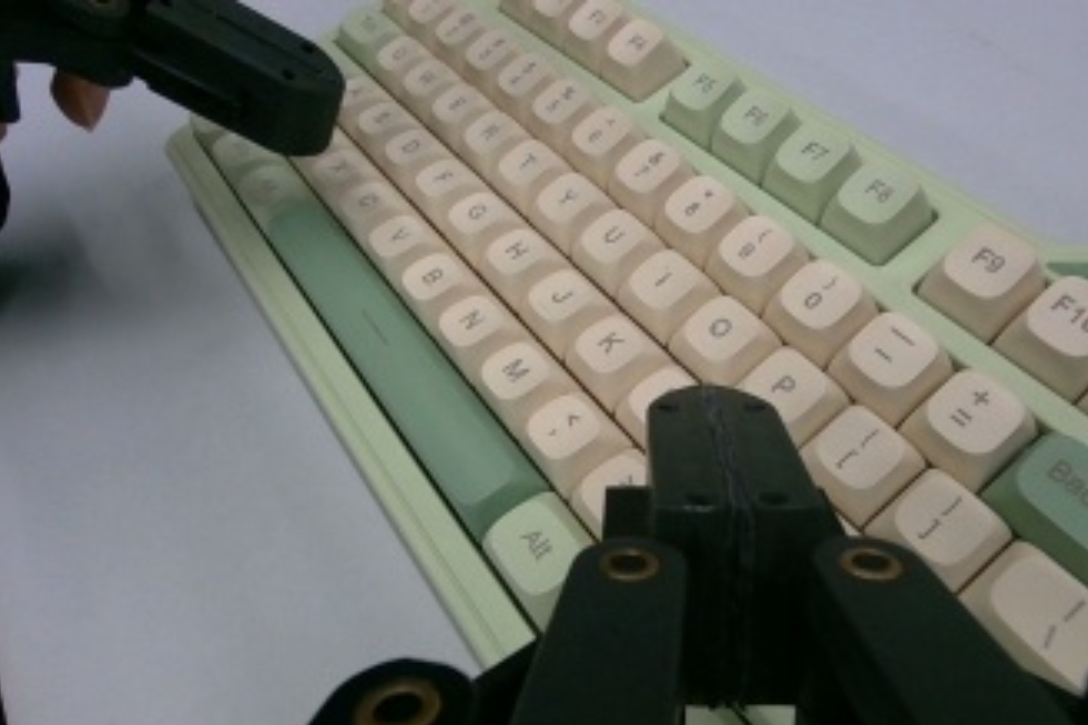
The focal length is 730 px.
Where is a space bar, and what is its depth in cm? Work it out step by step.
Position in the image: (467, 453)
Endpoints: (367, 385), (428, 339)
Size in pixels = √((428 − 367)² + (385 − 339)²) = 76 px
Real size ≈ 1.7 cm
Distance = focal length × real size / size in pixels = 730 × 1.7 / 76 = 16.3 cm
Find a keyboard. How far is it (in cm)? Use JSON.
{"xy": [587, 227], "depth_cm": 17.6}
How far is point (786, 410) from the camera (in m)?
0.140
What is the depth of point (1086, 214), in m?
0.191
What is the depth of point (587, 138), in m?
0.187
